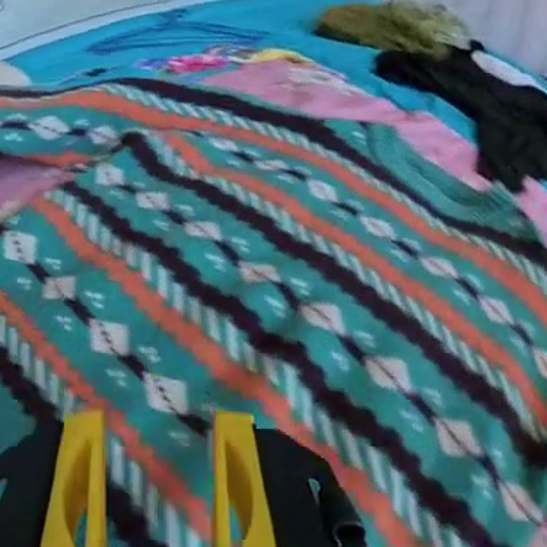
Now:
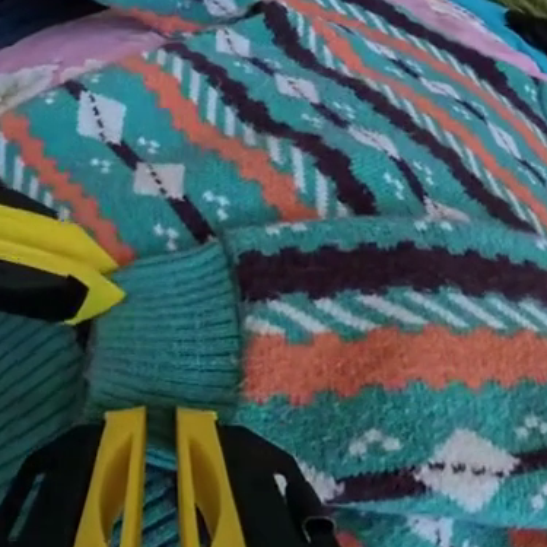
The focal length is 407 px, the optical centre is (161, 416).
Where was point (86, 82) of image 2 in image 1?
[8, 224]
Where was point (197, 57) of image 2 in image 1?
[82, 192]
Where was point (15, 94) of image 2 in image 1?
out of view
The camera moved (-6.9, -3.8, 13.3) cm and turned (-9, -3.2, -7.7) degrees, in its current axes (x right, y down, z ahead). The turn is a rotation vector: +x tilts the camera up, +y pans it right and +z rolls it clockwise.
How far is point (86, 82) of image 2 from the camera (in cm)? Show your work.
In image 1: (8, 224)
Lens distortion: too large to triangulate
Estimated depth ≈ 26.2 cm
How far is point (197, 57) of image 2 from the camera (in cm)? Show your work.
In image 1: (82, 192)
Lens distortion: too large to triangulate
Estimated depth ≈ 25.8 cm
